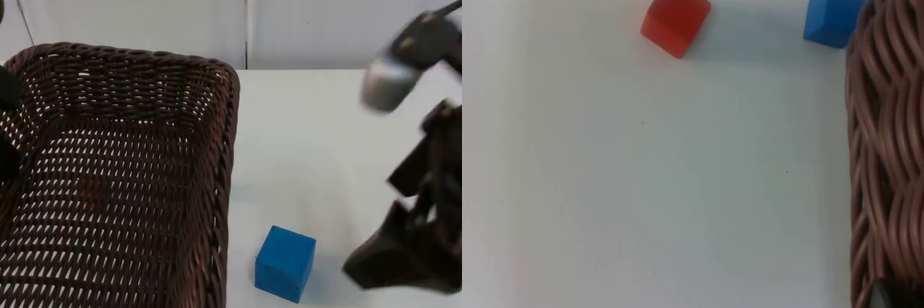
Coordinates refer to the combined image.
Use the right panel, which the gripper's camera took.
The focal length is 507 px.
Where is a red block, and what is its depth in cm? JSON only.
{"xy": [675, 15], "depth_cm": 29.0}
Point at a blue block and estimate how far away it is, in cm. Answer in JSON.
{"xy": [834, 15], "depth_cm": 32.5}
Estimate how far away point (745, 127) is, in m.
0.327
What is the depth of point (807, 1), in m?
0.356
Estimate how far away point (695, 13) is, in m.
0.293
